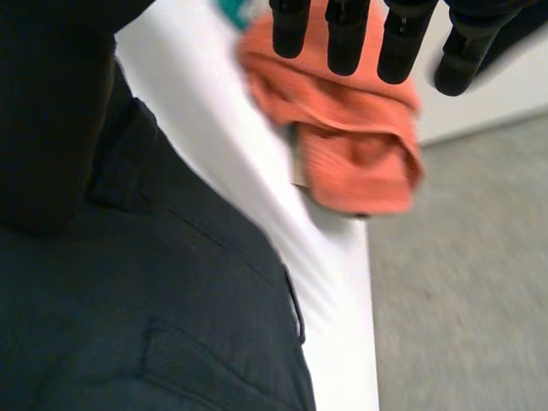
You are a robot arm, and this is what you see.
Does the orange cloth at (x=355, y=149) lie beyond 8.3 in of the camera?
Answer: Yes.
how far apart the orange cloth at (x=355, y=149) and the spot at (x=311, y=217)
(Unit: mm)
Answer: 105 mm.
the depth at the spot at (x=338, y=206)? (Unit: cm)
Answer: 45.8 cm.
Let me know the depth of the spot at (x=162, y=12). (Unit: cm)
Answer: 32.0 cm.
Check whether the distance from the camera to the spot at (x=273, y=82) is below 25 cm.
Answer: No.
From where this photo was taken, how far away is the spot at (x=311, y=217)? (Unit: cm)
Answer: 50.5 cm.
